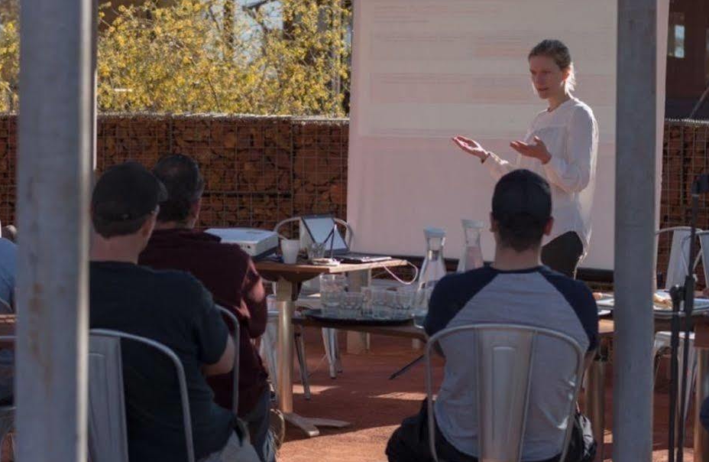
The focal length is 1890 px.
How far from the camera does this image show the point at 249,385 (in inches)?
206

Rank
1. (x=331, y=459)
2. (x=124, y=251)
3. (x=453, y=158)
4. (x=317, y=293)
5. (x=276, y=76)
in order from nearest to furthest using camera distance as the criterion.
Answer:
(x=124, y=251) < (x=317, y=293) < (x=331, y=459) < (x=453, y=158) < (x=276, y=76)

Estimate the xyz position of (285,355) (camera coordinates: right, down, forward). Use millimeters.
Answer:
(-285, 512, 7821)

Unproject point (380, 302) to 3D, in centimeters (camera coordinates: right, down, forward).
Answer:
(8, 22, 583)

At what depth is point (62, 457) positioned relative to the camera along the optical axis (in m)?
2.49

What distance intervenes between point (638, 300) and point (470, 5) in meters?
4.87

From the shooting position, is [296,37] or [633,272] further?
[296,37]

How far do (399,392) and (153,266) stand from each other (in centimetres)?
405

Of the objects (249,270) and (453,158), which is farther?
(453,158)

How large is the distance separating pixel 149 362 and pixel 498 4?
5.19 meters

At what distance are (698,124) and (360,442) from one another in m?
3.54

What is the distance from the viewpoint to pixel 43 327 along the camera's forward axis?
8.06 ft

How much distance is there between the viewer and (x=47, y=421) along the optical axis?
2471 millimetres

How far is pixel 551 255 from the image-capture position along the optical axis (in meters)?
6.42

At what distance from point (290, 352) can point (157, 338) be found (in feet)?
10.7

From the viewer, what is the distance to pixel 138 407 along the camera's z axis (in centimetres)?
469

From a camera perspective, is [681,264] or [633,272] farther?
[681,264]

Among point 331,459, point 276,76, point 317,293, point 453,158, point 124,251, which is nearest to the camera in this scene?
point 124,251

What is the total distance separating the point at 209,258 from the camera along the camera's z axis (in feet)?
17.4

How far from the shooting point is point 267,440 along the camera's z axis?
18.0 feet

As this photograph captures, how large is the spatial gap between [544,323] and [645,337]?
0.84 feet

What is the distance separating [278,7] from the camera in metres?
15.9

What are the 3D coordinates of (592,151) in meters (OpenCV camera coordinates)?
(0.91, -0.31, 7.38)
